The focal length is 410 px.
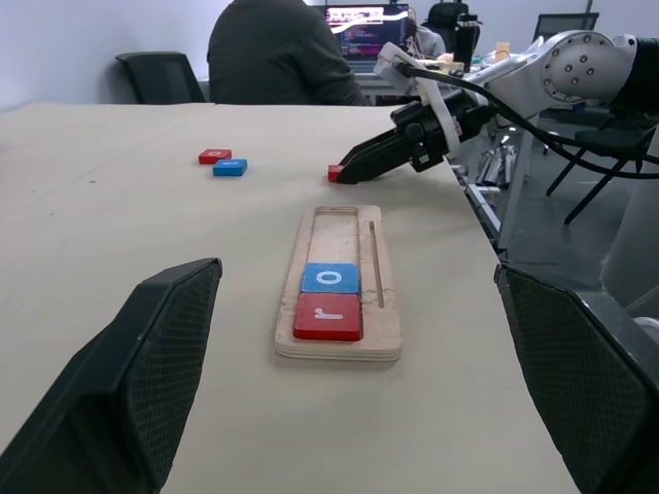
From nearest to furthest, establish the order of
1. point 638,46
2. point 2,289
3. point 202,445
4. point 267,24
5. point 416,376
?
1. point 202,445
2. point 416,376
3. point 2,289
4. point 638,46
5. point 267,24

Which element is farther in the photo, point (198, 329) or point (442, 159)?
point (442, 159)

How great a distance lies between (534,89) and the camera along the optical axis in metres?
0.333

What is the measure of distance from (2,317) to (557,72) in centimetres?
42.1

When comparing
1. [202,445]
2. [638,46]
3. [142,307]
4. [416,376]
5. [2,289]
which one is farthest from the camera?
[638,46]

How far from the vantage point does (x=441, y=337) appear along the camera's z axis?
8.26 inches

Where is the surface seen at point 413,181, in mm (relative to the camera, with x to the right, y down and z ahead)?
(83, -68, 397)

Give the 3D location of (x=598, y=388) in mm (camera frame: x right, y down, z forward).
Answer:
(44, 22, 64)

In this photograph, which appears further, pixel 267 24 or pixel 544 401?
pixel 267 24

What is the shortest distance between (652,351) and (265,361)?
161 millimetres

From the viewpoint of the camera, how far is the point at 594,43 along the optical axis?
0.313 meters

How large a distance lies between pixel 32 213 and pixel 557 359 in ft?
1.300

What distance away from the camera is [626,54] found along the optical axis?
1.020 ft

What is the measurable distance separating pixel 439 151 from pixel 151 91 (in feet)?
2.760

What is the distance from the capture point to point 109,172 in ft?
1.404

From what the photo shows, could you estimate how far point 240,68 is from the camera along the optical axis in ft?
2.990

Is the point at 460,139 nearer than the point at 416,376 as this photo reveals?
No

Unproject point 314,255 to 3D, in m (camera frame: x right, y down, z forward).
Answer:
(-0.009, 0.003, 0.259)

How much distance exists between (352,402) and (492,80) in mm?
297

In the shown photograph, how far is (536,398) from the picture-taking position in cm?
8.4

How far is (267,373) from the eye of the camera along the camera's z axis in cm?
18.8

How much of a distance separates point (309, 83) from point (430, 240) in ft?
2.428

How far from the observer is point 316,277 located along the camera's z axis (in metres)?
0.225
